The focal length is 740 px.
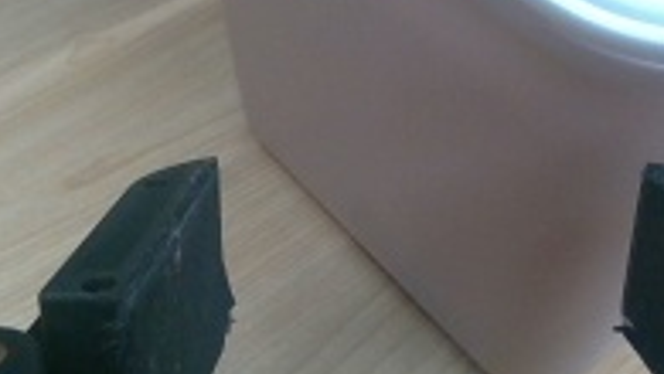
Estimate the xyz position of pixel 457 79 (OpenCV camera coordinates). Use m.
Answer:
(0.023, -0.019, 0.134)

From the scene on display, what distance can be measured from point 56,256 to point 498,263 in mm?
143

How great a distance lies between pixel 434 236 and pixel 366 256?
0.159 ft

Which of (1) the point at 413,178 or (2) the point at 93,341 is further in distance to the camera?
(1) the point at 413,178

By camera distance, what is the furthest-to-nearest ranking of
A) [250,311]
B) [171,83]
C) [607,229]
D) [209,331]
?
[171,83] > [250,311] > [607,229] > [209,331]

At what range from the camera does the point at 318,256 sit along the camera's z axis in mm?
234

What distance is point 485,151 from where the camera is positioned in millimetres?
144

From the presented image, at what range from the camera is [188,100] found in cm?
27.9

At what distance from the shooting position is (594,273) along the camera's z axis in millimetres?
154

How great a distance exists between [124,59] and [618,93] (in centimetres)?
22.3

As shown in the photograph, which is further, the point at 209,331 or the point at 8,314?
the point at 8,314

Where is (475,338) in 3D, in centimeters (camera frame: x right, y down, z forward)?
(3.9, 4.1, 20.0)

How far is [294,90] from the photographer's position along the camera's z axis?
209 millimetres

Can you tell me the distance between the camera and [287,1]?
0.184m

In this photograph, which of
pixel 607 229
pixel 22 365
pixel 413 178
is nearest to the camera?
pixel 22 365

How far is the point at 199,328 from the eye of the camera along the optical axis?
3.63 inches

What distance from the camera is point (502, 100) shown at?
123 mm

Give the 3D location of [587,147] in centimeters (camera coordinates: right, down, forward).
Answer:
(3.9, -0.6, 11.0)

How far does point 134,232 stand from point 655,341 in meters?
0.066

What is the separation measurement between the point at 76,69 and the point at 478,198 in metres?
0.191

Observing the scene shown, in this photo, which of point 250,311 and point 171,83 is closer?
point 250,311

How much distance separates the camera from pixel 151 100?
0.917 feet
